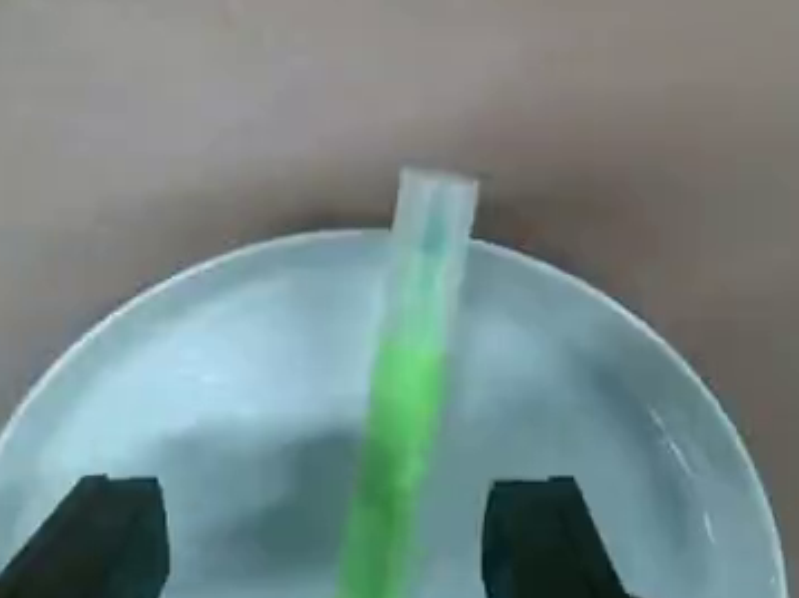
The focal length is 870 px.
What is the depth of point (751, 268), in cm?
20.6
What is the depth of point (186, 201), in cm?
19.9
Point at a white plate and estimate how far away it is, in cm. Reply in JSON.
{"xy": [217, 387], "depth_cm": 19.7}
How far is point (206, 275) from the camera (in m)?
0.185
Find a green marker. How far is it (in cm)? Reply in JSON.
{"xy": [427, 242], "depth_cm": 17.8}
